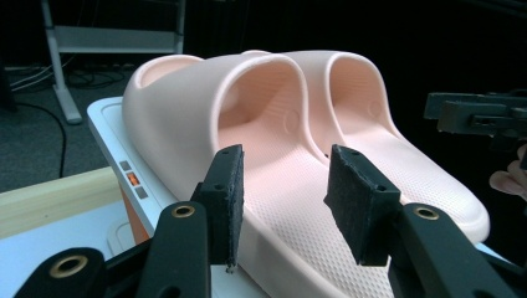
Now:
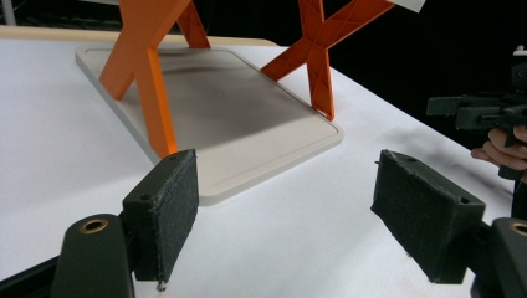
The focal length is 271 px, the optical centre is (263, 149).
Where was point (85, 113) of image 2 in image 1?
out of view
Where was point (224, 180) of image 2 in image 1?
out of view
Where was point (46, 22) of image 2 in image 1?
[90, 72]
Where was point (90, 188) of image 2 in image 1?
out of view
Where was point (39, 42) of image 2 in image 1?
[74, 219]
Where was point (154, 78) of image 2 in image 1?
out of view
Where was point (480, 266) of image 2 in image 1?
on the gripper
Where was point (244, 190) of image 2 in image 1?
out of view
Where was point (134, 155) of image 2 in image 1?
out of view
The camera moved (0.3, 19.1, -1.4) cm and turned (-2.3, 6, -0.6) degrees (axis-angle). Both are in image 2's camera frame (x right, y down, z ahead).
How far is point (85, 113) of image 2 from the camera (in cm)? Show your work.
In image 1: out of view, so can't triangulate
Depth by eye ~ 24.3 cm
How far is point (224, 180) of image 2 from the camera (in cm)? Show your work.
In image 1: out of view, so can't triangulate
Depth by eye ~ 22.0 cm
